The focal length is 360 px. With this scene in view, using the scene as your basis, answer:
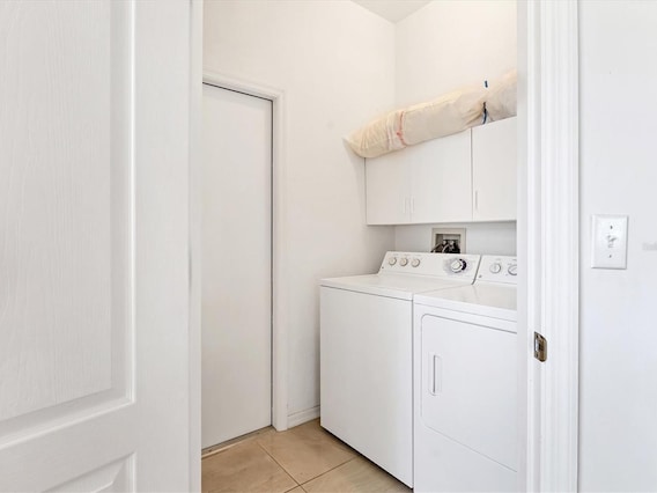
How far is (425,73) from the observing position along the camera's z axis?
263 centimetres

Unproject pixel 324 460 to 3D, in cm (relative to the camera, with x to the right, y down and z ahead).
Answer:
(-2, 116, 197)

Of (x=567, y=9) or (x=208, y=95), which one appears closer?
(x=567, y=9)

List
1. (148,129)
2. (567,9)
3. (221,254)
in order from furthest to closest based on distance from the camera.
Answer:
(221,254) > (567,9) > (148,129)

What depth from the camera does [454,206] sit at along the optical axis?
2.17 meters

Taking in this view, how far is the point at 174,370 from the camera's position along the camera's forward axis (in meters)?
0.73

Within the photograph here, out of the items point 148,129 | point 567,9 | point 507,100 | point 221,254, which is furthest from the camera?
point 221,254

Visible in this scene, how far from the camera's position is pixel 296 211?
7.61 feet

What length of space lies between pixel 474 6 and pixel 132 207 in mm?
2583

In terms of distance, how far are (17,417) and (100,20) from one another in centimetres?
66

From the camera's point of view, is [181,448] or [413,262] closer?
[181,448]

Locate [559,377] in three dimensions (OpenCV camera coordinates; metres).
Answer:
(0.53, 0.30, 0.85)

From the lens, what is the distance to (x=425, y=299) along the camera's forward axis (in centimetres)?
166

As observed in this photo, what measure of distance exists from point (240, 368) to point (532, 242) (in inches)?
71.1

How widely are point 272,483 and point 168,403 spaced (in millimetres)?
1365

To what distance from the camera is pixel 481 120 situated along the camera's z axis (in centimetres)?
196

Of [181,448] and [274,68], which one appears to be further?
[274,68]

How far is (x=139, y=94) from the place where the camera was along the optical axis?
67 centimetres

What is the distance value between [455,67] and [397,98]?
486 millimetres

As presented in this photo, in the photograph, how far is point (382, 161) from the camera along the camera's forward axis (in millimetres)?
2557

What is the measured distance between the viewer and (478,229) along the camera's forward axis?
2.30m

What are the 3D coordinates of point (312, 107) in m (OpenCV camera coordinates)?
(-0.11, -0.92, 2.40)

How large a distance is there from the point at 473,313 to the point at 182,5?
4.55 feet
